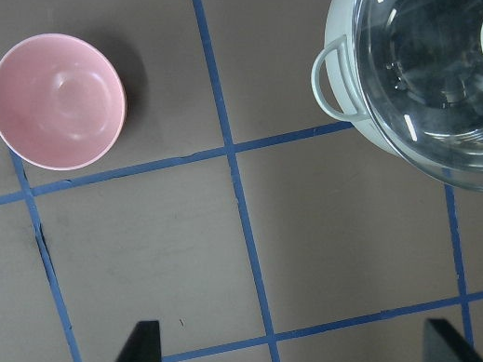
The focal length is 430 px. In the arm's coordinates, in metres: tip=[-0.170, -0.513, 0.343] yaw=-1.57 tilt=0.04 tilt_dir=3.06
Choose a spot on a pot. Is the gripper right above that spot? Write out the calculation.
Pot: at (337, 81)
Going straight down, the gripper lands at: (267, 182)
Offset right in the image ≈ 0.065 m
Offset up in the image ≈ 0.110 m
Image right, in the arm's axes = (cos(yaw), sin(yaw)) = (cos(-1.57), sin(-1.57)) = (0.001, -1.000)
Image up, in the arm's axes = (-sin(yaw), cos(yaw)) = (1.000, 0.001)
Move = offset right × image right + offset up × image up = 0.065 × (0.001, -1.000) + 0.110 × (1.000, 0.001) = (0.110, -0.065) m
Target = tip + move = (-0.170, -0.513) + (0.110, -0.065) = (-0.060, -0.578) m
Distance to move = √(0.110² + (-0.065)²) = 0.128 m
Lined up (within 0.02 m)? 0.128 ≥ 0.02, so no
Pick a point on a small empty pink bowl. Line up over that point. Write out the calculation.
Small empty pink bowl: at (59, 100)
Going straight down, the gripper lands at: (267, 182)
Offset right in the image ≈ -0.229 m
Offset up in the image ≈ 0.095 m
Image right, in the arm's axes = (cos(yaw), sin(yaw)) = (cos(-1.57), sin(-1.57)) = (0.001, -1.000)
Image up, in the arm's axes = (-sin(yaw), cos(yaw)) = (1.000, 0.001)
Move = offset right × image right + offset up × image up = -0.229 × (0.001, -1.000) + 0.095 × (1.000, 0.001) = (0.095, 0.229) m
Target = tip + move = (-0.170, -0.513) + (0.095, 0.229) = (-0.075, -0.284) m
Distance to move = √(0.095² + 0.229²) = 0.248 m
Lined up before the move (within 0.02 m)? 0.248 ≥ 0.02, so no
